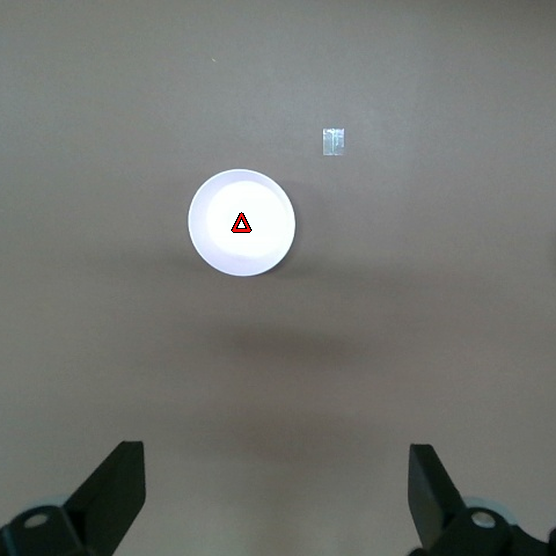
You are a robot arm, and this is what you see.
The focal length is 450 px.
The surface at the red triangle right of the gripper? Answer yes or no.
No

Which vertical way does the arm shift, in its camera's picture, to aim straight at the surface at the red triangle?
Up

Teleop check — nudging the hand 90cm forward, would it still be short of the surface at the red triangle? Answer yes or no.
No

